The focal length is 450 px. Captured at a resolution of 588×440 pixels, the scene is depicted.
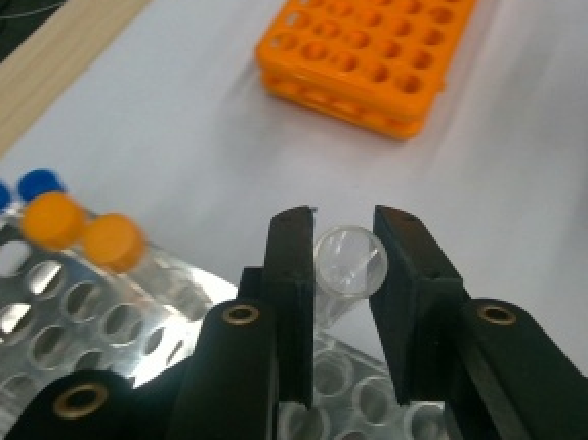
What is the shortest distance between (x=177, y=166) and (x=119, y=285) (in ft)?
0.431

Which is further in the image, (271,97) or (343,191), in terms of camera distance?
(271,97)

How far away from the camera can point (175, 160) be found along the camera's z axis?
0.326 meters

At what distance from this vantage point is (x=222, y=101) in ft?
1.136

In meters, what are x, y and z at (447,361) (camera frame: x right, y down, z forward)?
(0.027, 0.025, 0.078)

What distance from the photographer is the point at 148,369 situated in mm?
197

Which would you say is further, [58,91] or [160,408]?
[58,91]

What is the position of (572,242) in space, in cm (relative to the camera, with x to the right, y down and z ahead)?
(18.2, 1.5, 28.5)

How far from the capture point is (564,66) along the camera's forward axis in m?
0.342

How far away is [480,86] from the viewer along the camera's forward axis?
13.32 inches

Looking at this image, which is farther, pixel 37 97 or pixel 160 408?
pixel 37 97

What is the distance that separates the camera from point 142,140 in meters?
0.335

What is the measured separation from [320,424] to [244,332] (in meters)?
0.135

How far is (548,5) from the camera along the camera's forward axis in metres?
0.368

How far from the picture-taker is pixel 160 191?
1.038 ft

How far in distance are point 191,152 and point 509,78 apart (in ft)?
0.821
